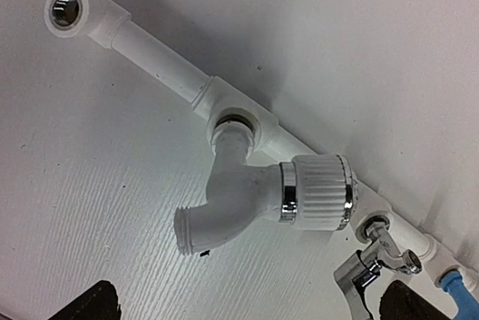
[request] Advance the TCP 30 cm along its approach direction: would it remain short of the empty socket @ <63, 10>?
[reply] no
[request] Advance the TCP 7 cm along its approach direction: would it remain short of the white faucet @ <269, 195>?
[reply] no
[request] If you want to line up with the empty socket @ <63, 10>, is it a left or a right move? Tell me briefly.
[reply] Should be left.
[request] Looking at the image, how far left or right of the fingertips is the white faucet @ <269, 195> (cm)? Tell me briefly.
[reply] 0.7 cm to the right or so.
[request] Teleop check: in the wrist view, should I jog up or down to line up with the white faucet @ <269, 195>, and how far (cm)? Tell me briefly.
[reply] Target offset 0.8 cm up.
